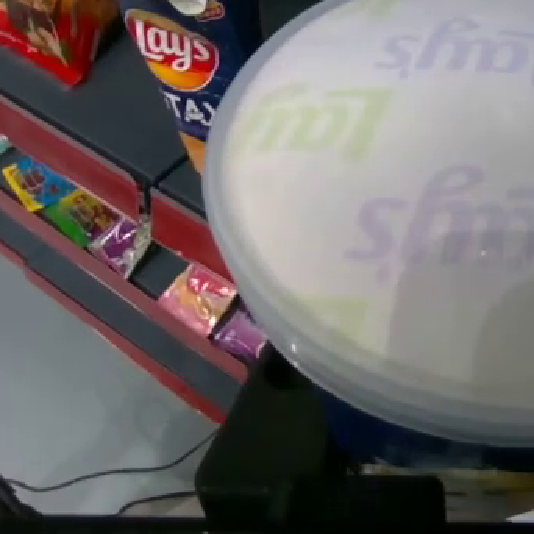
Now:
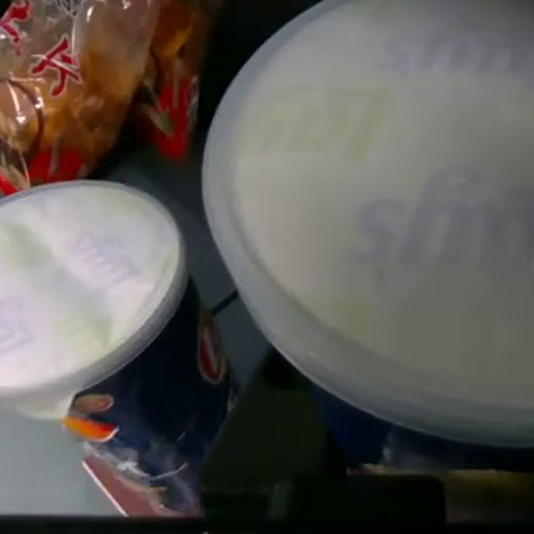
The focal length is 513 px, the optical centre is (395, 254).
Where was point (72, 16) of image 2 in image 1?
out of view
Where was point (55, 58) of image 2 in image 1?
out of view
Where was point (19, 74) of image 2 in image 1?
out of view
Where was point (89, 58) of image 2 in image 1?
out of view
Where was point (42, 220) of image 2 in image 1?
out of view
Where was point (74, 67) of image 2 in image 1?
out of view
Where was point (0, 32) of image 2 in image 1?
out of view
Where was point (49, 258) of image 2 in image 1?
out of view
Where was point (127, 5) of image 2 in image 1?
out of view
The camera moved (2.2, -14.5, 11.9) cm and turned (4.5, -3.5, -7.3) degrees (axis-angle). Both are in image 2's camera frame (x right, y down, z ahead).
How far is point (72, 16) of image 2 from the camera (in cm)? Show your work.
Same point in image 1: out of view, so can't triangulate
Estimated depth ≈ 37.9 cm
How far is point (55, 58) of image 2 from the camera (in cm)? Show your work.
Same point in image 1: out of view, so can't triangulate
Estimated depth ≈ 37.9 cm
